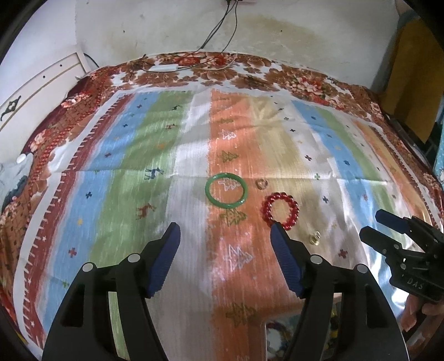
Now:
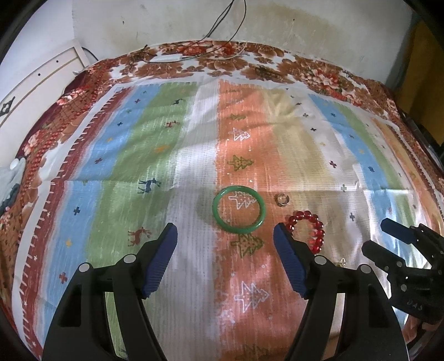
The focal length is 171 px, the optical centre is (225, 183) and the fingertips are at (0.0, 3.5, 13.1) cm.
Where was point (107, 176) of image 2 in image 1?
[116, 166]
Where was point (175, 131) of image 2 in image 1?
[174, 132]
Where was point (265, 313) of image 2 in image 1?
[250, 273]
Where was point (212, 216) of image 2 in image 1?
[205, 196]
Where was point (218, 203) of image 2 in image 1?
[209, 186]
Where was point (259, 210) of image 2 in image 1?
[243, 192]
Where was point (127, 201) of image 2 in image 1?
[135, 185]
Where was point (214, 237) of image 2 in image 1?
[206, 210]
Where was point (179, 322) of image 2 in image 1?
[177, 280]
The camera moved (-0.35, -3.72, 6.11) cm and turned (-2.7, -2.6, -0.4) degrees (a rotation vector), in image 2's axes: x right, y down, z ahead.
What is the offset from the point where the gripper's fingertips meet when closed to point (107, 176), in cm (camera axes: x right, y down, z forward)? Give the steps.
In image 1: (116, 166)
Lens distortion: too large to triangulate
Depth by eye ≈ 24.2 cm
Right of the camera ≈ -20.2 cm
Down from the camera ≈ -1.3 cm
From the fingertips = (right, down, depth) − fingertips = (-20.2, -1.3, 24.2) − (0.0, 3.5, 13.1) = (-20.2, -4.8, 11.1) cm
Between the fingers? no
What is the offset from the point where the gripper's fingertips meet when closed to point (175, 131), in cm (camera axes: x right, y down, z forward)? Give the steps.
In image 1: (174, 132)
Lens distortion: small
Without the rotation = (174, 132) rotated by (2.7, 2.6, 0.4) degrees = (182, 123)
Shift in y = 123 − 131 = -8 px, too small to triangulate
Depth by eye ≈ 31.8 cm
Right of the camera ≈ -9.8 cm
Down from the camera ≈ -10.3 cm
From the fingertips = (right, down, depth) − fingertips = (-9.8, -10.3, 31.8) − (0.0, 3.5, 13.1) = (-9.8, -13.8, 18.7) cm
Between the fingers? no
